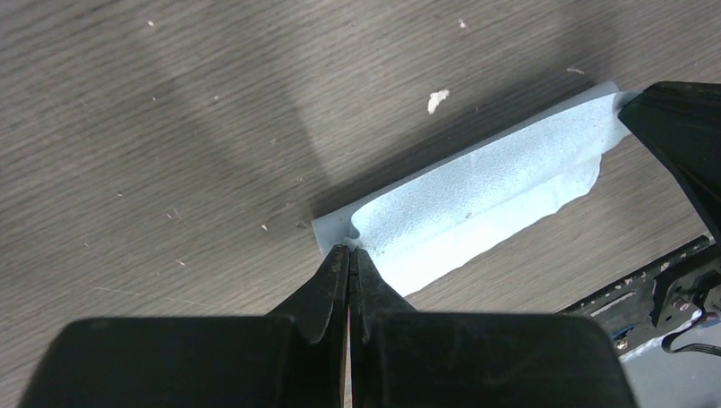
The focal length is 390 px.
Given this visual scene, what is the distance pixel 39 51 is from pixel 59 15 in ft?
0.037

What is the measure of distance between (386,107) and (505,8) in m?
0.054

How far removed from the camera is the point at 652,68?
0.176 metres

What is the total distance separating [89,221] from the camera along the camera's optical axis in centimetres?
12.8

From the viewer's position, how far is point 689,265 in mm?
289

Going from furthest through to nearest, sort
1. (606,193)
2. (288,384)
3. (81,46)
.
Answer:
(606,193)
(81,46)
(288,384)

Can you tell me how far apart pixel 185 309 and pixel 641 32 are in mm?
225

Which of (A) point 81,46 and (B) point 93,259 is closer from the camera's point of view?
(A) point 81,46

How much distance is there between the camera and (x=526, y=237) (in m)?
0.213

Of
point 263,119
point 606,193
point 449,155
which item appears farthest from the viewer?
point 606,193

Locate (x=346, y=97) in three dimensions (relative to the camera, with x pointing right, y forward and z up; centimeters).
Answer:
(-0.5, 13.5, 3.7)

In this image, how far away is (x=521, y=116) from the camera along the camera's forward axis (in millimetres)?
167

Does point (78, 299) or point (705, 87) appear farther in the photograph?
point (78, 299)

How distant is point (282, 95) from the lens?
0.128 metres

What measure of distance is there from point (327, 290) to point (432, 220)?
68mm

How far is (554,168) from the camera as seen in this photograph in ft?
0.507

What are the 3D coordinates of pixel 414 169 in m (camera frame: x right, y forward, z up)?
(0.022, 0.162, 0.014)

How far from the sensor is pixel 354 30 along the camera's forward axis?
125 mm

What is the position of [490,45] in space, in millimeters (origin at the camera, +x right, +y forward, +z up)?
(48, 143, 59)

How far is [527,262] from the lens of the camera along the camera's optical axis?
0.226 meters

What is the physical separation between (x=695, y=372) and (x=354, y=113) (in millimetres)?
543

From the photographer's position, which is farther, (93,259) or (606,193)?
(606,193)

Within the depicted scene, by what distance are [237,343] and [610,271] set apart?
0.297 m
